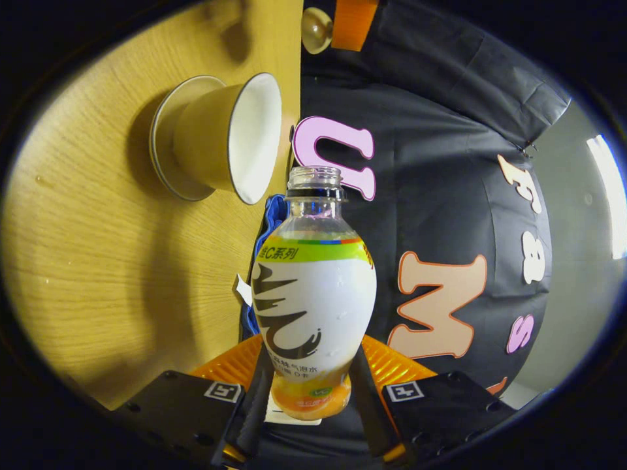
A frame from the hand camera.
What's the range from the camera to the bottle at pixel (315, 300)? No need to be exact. about 8 centimeters
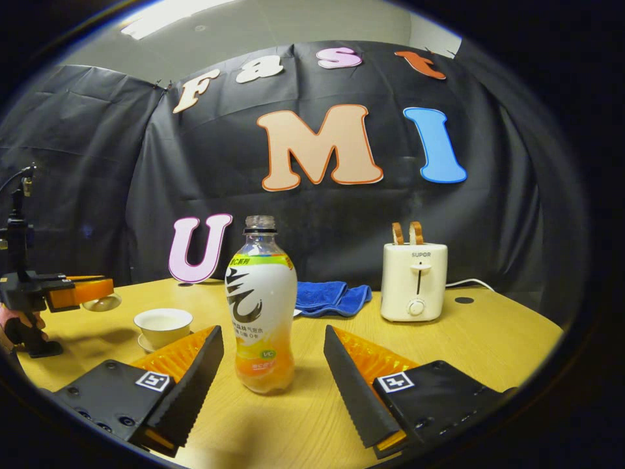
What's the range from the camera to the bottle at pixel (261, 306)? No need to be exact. about 15 centimeters
